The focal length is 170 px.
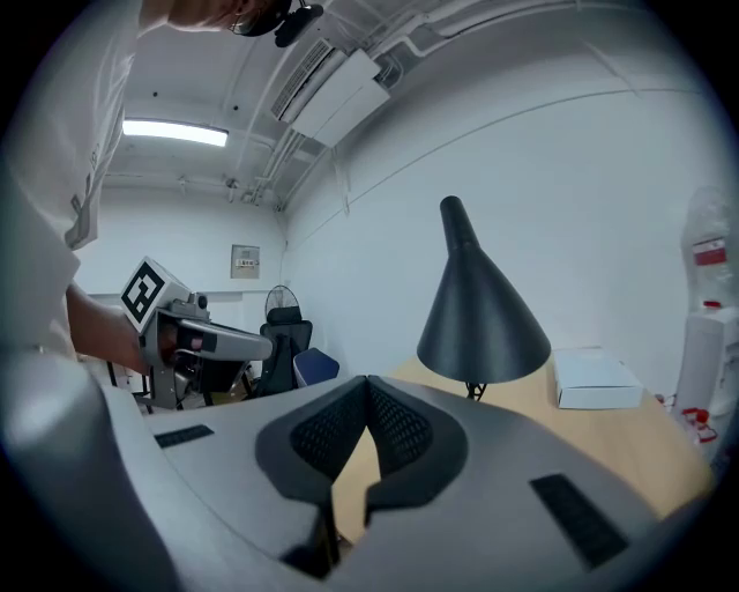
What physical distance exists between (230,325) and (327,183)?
8.454 ft

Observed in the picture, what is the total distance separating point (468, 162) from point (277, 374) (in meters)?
2.065

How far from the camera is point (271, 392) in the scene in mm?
1133

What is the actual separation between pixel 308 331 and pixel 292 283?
150.1 centimetres

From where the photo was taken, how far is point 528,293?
71.8 cm

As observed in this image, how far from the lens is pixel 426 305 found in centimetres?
114.7

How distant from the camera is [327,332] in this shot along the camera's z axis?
2.021 meters

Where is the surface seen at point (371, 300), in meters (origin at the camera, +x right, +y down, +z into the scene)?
(0.005, 0.069, 1.510)

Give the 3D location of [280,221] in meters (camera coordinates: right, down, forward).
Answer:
(-1.752, -1.366, 3.017)

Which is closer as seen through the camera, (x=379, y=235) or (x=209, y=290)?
(x=379, y=235)

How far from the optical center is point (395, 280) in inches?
52.24

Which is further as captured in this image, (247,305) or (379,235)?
(247,305)

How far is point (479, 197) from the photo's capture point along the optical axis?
0.864 m

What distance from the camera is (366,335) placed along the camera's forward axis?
155.2 cm

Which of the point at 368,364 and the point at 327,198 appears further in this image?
the point at 327,198

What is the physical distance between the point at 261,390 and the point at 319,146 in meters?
2.933

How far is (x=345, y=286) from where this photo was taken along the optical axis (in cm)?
175.1

